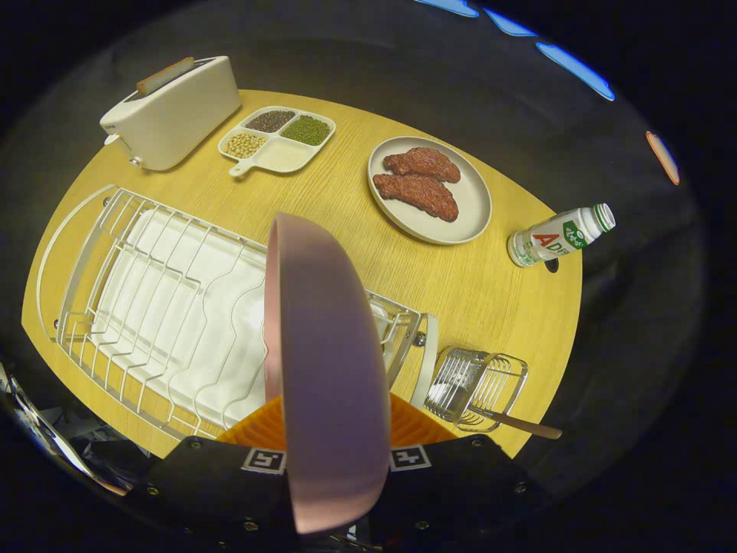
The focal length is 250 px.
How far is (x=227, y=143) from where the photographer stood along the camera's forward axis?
0.304m

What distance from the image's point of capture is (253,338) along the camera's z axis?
25.2 centimetres

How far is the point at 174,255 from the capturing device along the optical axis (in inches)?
9.78

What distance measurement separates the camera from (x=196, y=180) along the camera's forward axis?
0.285 meters

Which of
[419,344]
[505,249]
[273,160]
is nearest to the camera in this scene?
[419,344]

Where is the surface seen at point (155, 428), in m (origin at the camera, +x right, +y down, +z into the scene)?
(-0.274, 0.232, 0.177)

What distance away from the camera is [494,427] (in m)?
0.207

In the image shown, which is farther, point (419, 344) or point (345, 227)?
point (345, 227)

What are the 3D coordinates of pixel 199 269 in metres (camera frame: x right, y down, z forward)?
(-0.201, -0.011, 0.254)

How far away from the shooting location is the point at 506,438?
0.297 m

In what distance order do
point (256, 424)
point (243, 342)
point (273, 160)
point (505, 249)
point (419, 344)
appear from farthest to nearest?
point (505, 249)
point (273, 160)
point (243, 342)
point (419, 344)
point (256, 424)

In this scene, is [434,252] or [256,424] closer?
[256,424]

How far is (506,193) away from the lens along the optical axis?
1.379ft

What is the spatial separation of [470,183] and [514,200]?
0.125 meters

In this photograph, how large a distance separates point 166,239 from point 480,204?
18.45 inches

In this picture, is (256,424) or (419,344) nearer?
(256,424)

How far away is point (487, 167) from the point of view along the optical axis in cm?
43.2

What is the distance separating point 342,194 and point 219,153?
0.221 meters

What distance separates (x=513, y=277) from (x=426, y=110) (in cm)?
39.1

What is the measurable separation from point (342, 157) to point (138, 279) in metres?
0.361

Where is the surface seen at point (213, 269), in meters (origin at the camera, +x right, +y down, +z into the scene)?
(-0.182, -0.012, 0.259)

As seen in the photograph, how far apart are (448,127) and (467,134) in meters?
0.040

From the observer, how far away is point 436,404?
25.0 cm
